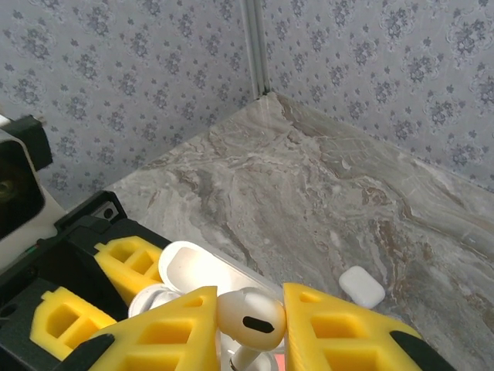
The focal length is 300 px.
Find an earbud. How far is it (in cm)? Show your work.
Position in the image: (251, 317)
Edge pixels: (242, 289), (261, 351)
Span in pixels = sqrt((261 - 242)^2 + (351 - 289)^2) = 65 px
Real span: about 1.7 cm
Distance from the camera = focal length * real span / span in pixels = 300 * 1.7 / 65 = 7.8 cm
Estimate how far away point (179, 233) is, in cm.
55.5
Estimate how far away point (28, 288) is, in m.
0.131
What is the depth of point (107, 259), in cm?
14.0
